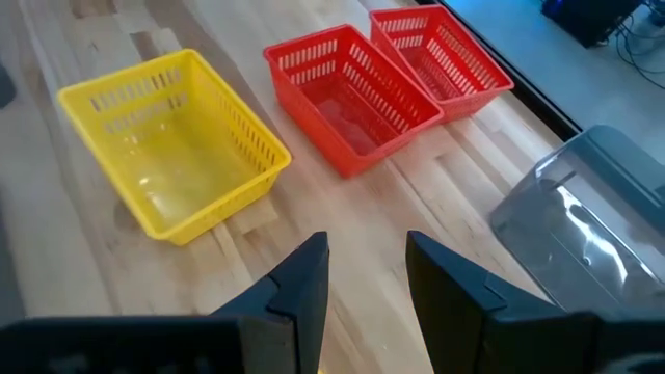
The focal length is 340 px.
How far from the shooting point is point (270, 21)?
17.21 inches

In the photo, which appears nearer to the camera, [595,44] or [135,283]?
[135,283]

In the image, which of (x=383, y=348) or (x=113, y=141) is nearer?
(x=383, y=348)

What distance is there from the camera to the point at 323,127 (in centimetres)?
30.0

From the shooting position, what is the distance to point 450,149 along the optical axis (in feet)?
1.245

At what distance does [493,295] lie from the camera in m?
0.065

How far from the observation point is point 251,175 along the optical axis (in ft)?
1.022

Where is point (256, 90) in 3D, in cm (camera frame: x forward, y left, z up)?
(36.9, 9.0, 10.7)

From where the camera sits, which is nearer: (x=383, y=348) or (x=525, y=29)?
(x=383, y=348)

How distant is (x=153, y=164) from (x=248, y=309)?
0.285 meters

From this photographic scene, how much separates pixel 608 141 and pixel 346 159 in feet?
0.981

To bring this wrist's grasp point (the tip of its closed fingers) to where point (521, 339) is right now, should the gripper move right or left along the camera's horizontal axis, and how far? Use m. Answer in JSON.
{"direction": "right", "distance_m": 0.017}

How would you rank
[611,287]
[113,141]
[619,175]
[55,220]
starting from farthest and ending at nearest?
1. [619,175]
2. [611,287]
3. [113,141]
4. [55,220]

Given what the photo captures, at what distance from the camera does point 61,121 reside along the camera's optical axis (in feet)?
0.996

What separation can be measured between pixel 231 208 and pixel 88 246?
0.360 ft

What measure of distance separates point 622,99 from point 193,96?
2836 mm

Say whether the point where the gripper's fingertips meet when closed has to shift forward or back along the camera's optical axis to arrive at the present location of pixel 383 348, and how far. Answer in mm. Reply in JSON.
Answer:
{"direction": "forward", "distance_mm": 149}

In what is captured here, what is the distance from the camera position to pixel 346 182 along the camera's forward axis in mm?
330

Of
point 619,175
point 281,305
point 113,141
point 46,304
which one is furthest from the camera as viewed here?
point 619,175

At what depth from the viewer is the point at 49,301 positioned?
0.756 feet

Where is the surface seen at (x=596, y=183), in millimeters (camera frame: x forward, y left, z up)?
(395, -306, 6)

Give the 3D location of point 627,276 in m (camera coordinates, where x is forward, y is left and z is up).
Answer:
(0.335, -0.290, -0.089)

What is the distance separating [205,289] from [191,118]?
0.170 metres

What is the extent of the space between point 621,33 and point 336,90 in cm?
334.8

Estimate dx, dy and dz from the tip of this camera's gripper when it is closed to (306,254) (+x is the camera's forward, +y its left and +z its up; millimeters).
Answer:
(-23, 19, 2)

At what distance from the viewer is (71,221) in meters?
0.260

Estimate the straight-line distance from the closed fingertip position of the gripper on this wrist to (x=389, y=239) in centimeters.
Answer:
20.3
